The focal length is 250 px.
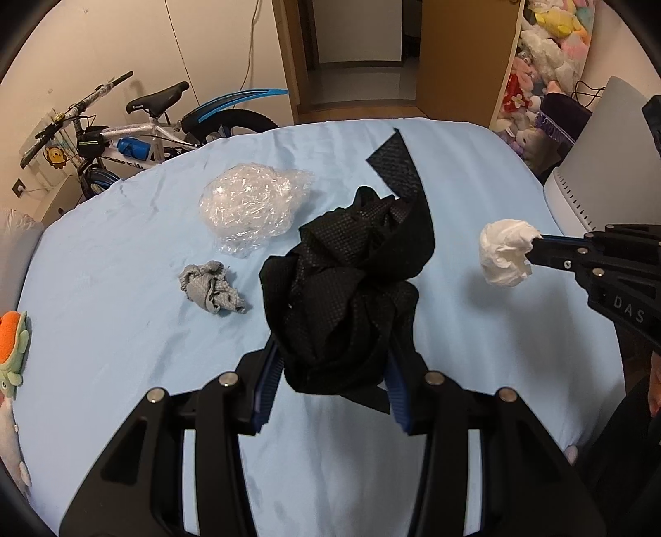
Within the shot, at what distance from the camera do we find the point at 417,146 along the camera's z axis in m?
0.378

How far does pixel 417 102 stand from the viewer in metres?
1.440

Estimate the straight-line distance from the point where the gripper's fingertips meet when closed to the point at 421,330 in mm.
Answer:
134

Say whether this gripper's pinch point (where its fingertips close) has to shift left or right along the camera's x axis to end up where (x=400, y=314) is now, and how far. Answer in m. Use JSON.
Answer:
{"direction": "right", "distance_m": 0.029}

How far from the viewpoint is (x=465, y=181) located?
0.327 m

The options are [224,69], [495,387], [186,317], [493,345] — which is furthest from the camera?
[224,69]

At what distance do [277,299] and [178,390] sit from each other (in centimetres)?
21.5

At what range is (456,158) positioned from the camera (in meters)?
0.358

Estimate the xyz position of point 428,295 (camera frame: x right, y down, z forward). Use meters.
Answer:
(0.099, 0.028, 0.247)

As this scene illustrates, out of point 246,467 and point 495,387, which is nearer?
point 246,467

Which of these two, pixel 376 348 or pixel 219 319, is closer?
pixel 376 348

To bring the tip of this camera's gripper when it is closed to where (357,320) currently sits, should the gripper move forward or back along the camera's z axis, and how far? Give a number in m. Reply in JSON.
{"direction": "back", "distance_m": 0.045}

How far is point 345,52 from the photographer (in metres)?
1.938

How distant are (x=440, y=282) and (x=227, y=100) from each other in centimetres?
80.0

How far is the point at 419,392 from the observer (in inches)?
2.79

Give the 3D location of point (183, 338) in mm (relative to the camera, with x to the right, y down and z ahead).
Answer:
(-163, 78, 236)

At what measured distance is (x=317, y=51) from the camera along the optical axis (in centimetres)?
188.5

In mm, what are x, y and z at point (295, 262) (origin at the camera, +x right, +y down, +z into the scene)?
(-15, -2, 101)

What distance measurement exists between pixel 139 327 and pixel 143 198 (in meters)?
0.281

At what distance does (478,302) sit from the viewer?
9.32 inches

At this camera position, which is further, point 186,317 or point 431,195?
point 431,195

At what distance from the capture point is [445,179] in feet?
1.083

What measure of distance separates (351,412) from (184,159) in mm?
532

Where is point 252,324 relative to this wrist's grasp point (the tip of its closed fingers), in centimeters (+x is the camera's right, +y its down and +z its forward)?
(-8.0, 2.3, 11.3)

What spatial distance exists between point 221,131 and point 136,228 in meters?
0.600

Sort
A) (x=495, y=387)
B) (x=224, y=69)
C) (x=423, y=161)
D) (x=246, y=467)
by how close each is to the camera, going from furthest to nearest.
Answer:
(x=224, y=69)
(x=423, y=161)
(x=495, y=387)
(x=246, y=467)

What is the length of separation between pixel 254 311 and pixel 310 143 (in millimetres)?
303
